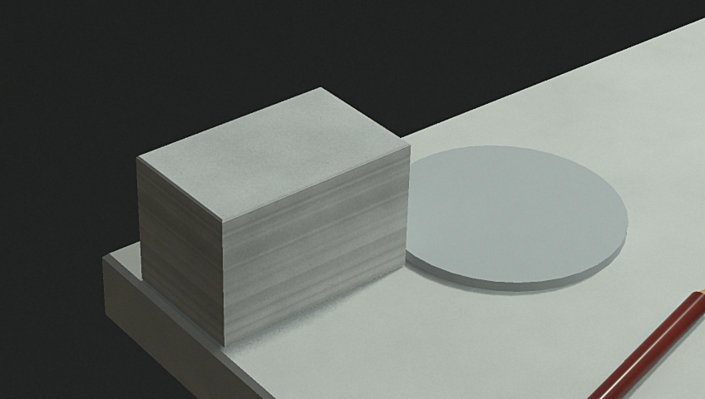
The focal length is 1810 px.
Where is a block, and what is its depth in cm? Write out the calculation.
Pixel: (273, 214)
Edge pixels: (141, 266), (409, 165)
Apparent size = √((409 − 141)² + (266 − 165)²) = 286 px
True size ≈ 10.1 cm
Distance from the camera = focal length × true size ÷ apparent size = 1810 × 10.1 ÷ 286 = 63.9 cm
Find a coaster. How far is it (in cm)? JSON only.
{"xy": [511, 219], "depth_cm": 67.8}
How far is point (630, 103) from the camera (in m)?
0.761
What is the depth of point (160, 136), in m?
2.344
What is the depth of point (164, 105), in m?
2.410
